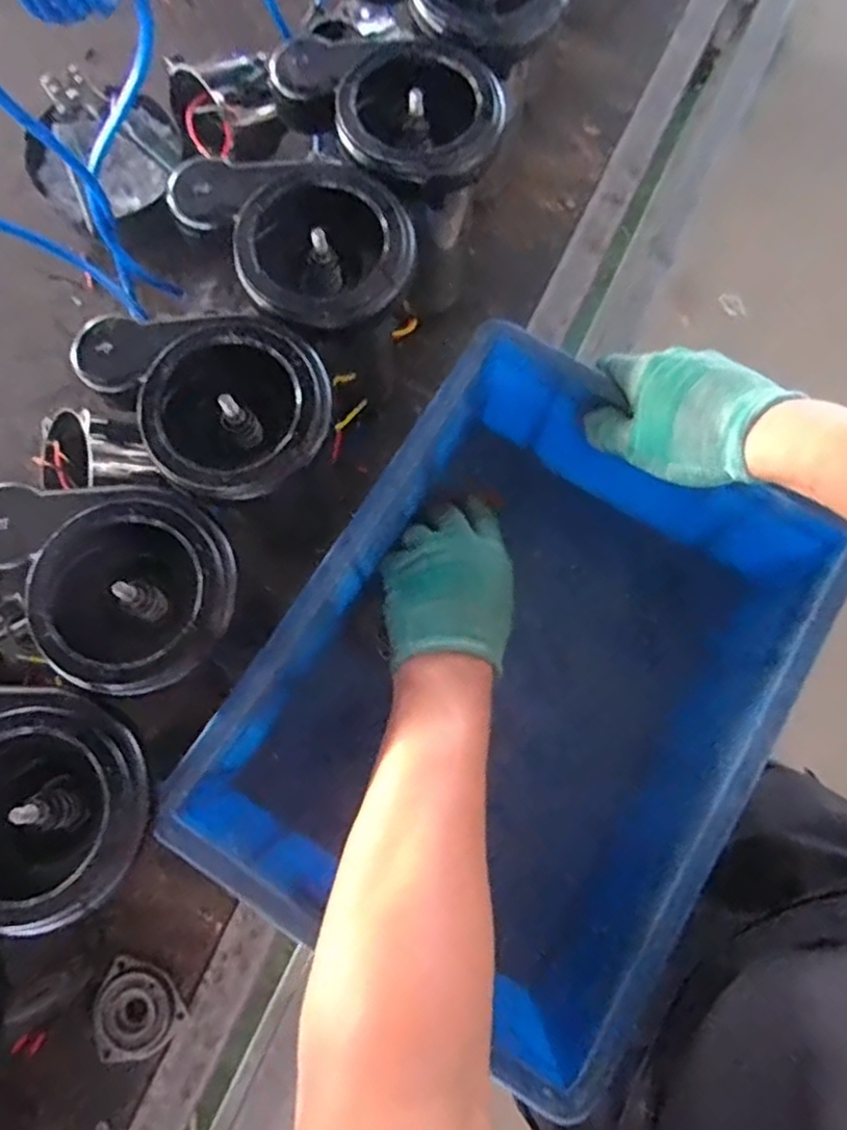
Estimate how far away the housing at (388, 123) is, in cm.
50.1
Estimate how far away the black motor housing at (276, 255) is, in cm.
48.0
